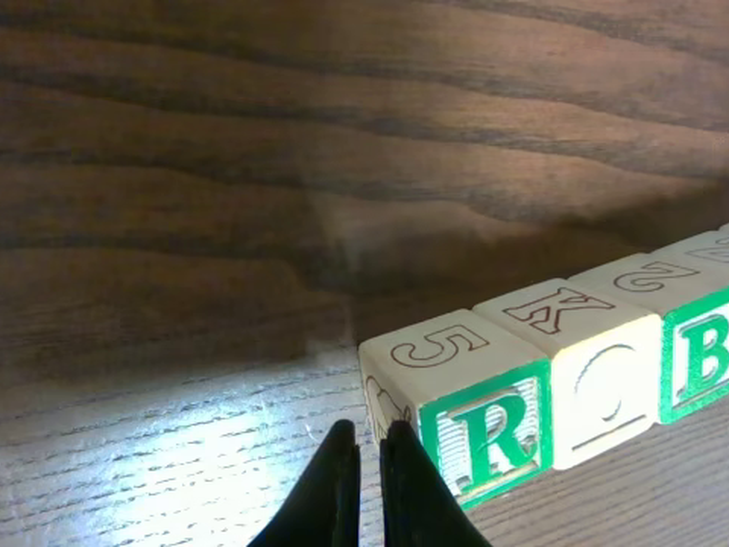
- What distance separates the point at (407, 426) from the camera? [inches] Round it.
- About 3 inches
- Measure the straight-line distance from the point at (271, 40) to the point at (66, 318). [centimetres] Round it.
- About 6 centimetres
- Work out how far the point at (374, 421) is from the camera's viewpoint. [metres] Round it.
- About 0.11 metres
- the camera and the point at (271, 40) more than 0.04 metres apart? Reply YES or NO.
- YES
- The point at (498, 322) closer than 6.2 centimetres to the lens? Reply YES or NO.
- NO
